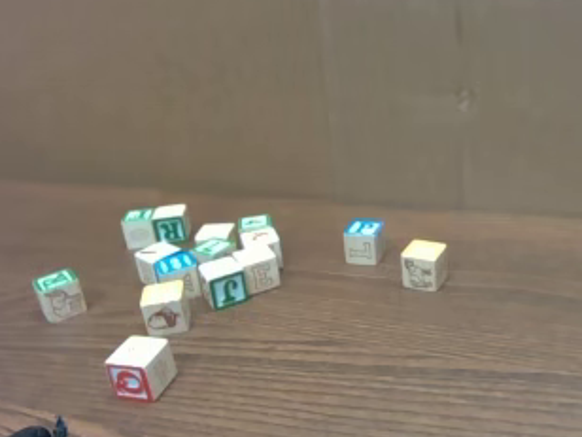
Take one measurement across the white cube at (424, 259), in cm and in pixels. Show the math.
Physical size ≈ 4.0 cm
Opposite edges: (424, 241), (424, 290)
Size in pixels = 290 − 241 = 49 px
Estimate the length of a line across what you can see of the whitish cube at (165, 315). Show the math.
Physical size ≈ 3.8 cm
Opposite edges: (160, 285), (169, 333)
Size in pixels = √((169 − 160)² + (333 − 285)²) = 49 px
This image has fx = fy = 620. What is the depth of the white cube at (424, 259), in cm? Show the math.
Depth = focal length × physical size / size in pixels = 620 × 4.0 / 49 = 50.6 cm
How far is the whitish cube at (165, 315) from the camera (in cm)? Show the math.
Depth = focal length × physical size / size in pixels = 620 × 3.8 / 49 = 48.1 cm
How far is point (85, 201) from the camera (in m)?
0.761
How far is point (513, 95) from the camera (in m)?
0.585
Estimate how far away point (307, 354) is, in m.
0.435
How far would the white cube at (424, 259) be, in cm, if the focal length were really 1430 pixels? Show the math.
Depth = focal length × physical size / size in pixels = 1430 × 4.0 / 49 = 116.7 cm
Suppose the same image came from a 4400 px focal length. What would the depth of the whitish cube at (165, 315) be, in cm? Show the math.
Depth = focal length × physical size / size in pixels = 4400 × 3.8 / 49 = 341.2 cm
